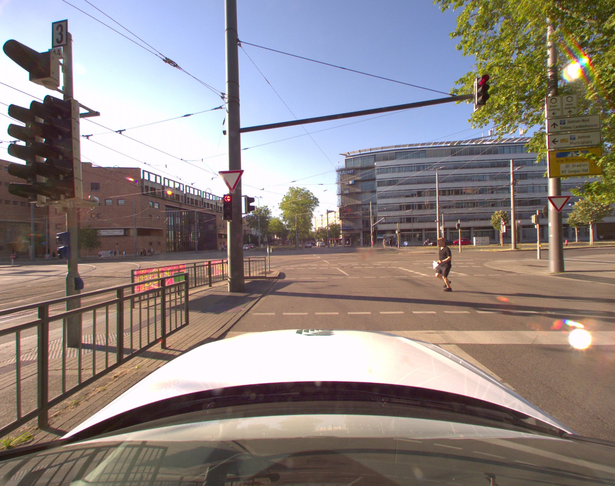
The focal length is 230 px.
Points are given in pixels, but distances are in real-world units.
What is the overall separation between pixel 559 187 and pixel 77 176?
84975 mm

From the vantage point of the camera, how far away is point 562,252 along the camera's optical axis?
67.5 ft

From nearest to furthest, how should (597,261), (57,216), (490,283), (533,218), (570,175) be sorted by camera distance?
1. (490,283)
2. (570,175)
3. (597,261)
4. (533,218)
5. (57,216)

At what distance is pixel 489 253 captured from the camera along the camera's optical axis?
21991 millimetres

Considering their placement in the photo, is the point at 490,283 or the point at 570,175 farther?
the point at 570,175

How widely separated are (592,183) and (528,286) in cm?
716

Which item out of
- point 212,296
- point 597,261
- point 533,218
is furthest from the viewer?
point 533,218

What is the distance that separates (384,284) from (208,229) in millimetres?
76116

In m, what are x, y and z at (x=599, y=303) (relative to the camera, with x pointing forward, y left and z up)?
(5.46, -6.84, -1.46)

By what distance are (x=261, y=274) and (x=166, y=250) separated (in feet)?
205

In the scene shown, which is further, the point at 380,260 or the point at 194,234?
the point at 194,234

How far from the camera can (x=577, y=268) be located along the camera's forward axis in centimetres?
1067

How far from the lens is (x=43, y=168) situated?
324cm

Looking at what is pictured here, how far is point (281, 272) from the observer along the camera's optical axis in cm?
1242

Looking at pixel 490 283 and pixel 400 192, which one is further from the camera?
pixel 400 192

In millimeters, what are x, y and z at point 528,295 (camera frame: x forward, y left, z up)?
(6343, -5967, -1467)

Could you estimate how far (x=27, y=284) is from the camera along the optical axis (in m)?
11.3

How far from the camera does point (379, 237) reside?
204 ft

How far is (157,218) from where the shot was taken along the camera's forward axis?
193ft

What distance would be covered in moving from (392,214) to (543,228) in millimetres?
37634

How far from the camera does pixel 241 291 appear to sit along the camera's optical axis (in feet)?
24.6

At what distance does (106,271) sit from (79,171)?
18.2 m

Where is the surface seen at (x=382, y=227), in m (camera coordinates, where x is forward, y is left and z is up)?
(59.82, -18.35, 3.67)
